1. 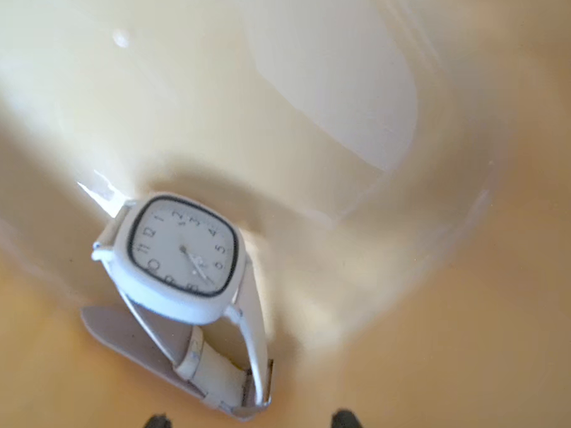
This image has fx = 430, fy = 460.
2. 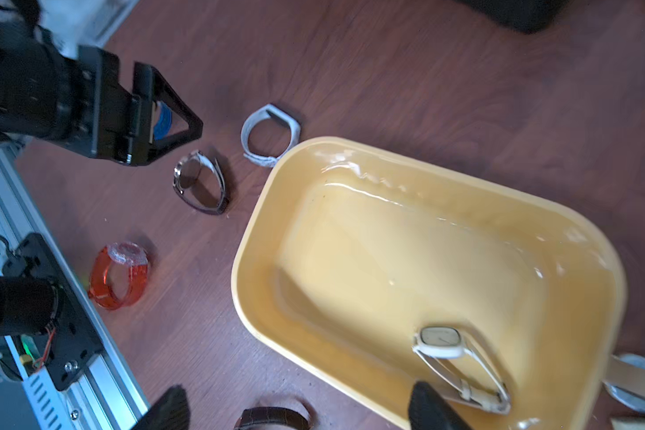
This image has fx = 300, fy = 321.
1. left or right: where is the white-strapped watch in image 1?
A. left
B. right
A
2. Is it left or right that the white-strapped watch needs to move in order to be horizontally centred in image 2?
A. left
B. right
A
